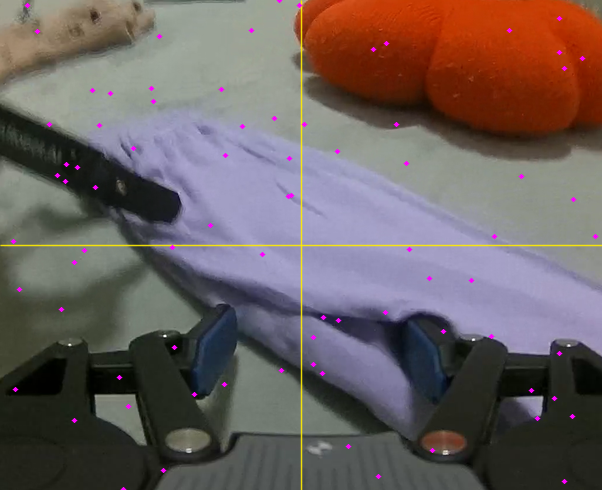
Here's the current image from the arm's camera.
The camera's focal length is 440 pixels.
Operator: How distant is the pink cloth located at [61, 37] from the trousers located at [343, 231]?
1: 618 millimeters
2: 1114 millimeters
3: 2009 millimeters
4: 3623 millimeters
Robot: 1
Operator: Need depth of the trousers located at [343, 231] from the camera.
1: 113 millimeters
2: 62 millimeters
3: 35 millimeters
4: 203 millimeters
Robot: 4
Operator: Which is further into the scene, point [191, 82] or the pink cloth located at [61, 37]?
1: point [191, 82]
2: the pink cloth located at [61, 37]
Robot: 2
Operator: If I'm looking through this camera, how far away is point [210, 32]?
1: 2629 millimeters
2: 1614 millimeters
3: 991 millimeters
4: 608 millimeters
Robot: 4
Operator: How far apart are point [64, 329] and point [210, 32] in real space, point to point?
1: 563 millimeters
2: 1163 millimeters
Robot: 1
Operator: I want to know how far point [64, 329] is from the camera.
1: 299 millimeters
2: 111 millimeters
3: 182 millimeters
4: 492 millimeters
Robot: 3
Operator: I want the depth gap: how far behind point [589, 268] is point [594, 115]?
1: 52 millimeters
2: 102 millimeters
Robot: 2
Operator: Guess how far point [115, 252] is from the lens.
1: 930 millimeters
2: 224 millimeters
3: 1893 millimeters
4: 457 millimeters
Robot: 2
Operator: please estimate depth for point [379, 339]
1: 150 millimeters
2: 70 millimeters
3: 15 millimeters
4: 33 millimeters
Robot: 1
